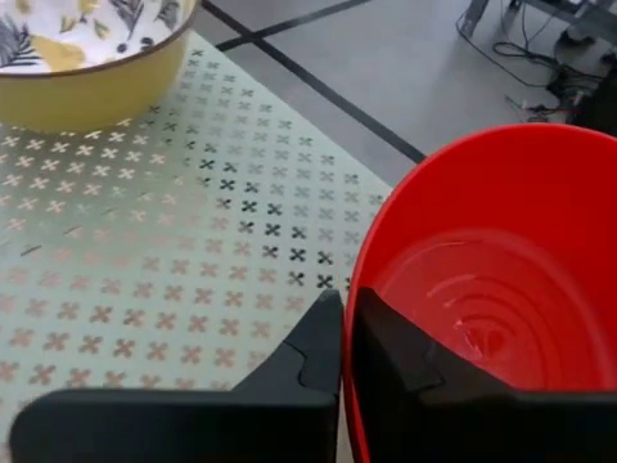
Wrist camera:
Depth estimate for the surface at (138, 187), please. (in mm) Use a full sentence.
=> Relative to the camera, the surface at (138, 187) sits at a depth of 178 mm.
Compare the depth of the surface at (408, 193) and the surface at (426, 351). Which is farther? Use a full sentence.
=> Between the surface at (408, 193) and the surface at (426, 351), the one lying at greater depth is the surface at (408, 193).
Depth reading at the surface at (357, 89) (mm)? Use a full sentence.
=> The surface at (357, 89) has a depth from the camera of 1922 mm.
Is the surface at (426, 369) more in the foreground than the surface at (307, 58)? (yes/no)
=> Yes
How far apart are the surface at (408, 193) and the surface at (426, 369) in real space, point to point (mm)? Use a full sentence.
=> The vector from the surface at (408, 193) to the surface at (426, 369) has a length of 61 mm.
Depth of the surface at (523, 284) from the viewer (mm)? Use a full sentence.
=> The camera sees the surface at (523, 284) at a depth of 149 mm.
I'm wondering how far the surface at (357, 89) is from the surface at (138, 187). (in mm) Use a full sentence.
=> Measured in 3D, the distance from the surface at (138, 187) to the surface at (357, 89) is 1880 mm.
